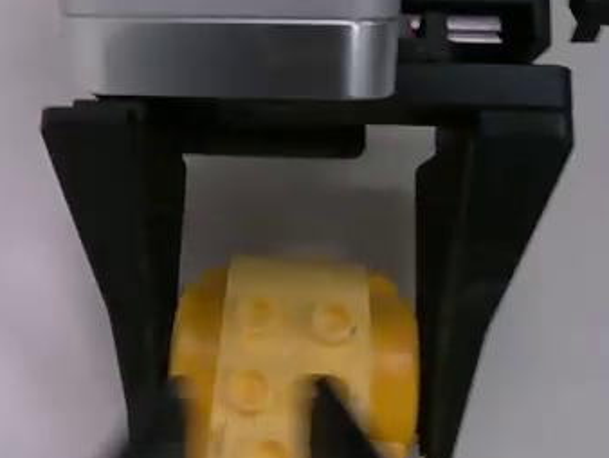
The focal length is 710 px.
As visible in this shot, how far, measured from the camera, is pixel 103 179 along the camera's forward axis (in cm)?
14.2

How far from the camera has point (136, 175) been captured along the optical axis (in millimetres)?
142

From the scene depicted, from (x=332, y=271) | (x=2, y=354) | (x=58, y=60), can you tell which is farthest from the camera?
(x=58, y=60)

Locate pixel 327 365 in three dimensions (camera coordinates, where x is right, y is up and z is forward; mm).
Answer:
(4, -28, 153)

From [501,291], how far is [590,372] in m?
0.063

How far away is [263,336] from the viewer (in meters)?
0.154

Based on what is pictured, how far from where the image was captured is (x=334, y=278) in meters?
0.165

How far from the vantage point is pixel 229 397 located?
0.147 m

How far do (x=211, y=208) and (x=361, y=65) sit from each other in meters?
0.138

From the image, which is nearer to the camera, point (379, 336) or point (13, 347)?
point (379, 336)

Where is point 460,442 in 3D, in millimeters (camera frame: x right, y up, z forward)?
(39, -53, 186)

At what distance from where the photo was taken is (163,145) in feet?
0.527

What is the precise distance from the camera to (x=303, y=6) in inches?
3.24

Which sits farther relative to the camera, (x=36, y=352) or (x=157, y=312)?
(x=36, y=352)

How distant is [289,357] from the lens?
0.500 feet

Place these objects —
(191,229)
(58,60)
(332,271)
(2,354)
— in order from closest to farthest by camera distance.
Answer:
(332,271)
(2,354)
(191,229)
(58,60)

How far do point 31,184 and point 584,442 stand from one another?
0.569 feet

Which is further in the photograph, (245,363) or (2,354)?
(2,354)

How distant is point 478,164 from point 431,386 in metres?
0.051

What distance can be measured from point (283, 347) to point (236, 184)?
8.2 cm

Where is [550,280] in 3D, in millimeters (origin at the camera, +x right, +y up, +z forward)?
(70, -14, 211)

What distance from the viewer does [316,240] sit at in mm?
214
